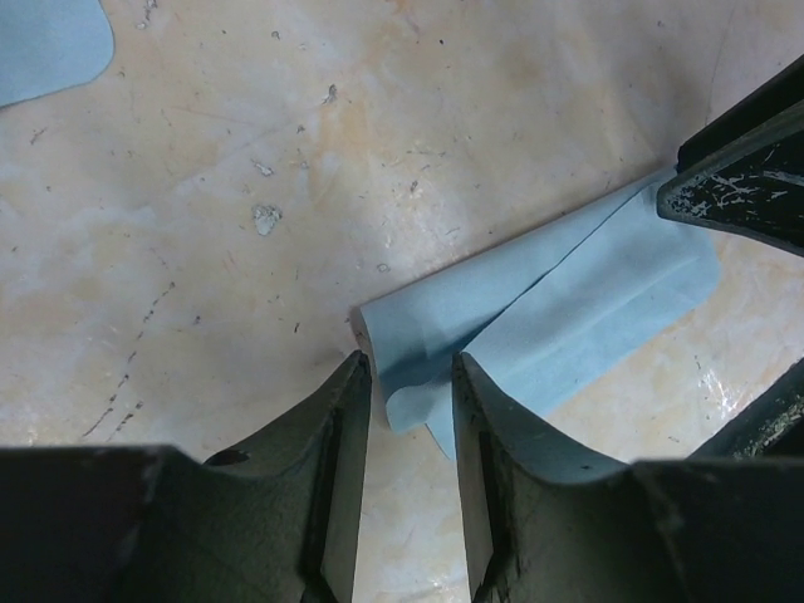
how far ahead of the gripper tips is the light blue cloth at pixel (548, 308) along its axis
1.1 in.
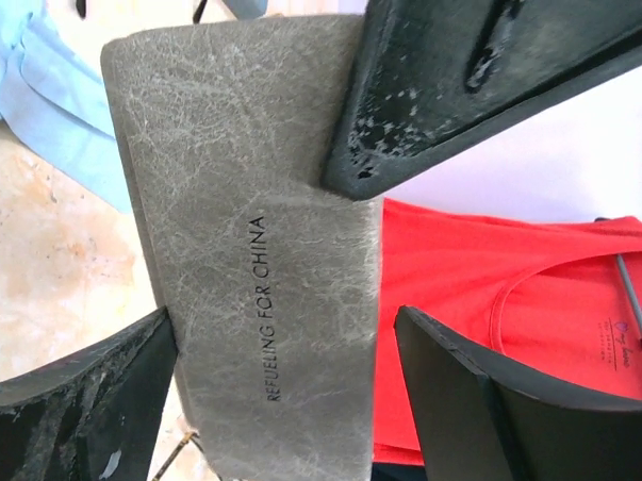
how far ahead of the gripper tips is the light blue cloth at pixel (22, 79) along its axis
7.5 in.
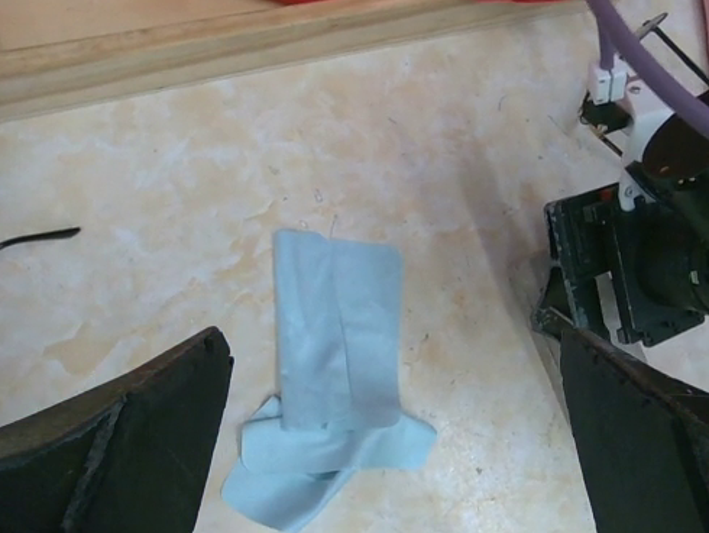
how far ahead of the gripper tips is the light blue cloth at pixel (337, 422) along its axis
3.3 in.
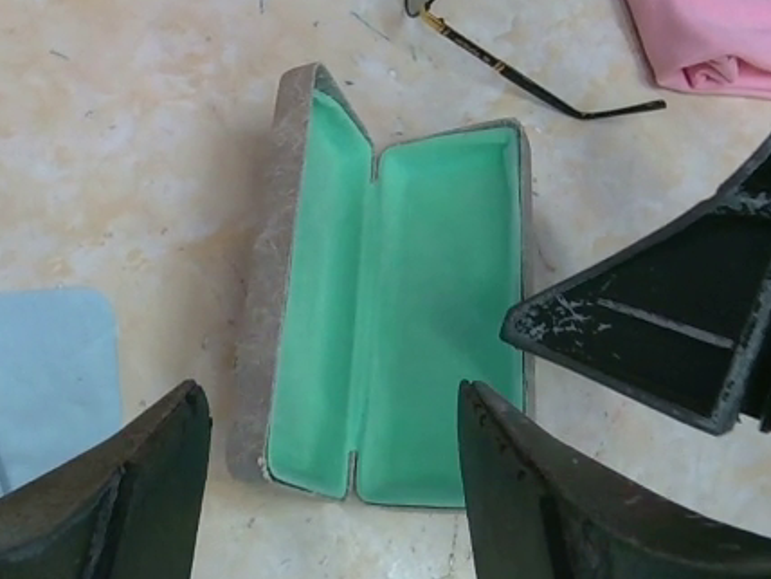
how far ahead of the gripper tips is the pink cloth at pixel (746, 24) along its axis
12.8 in.
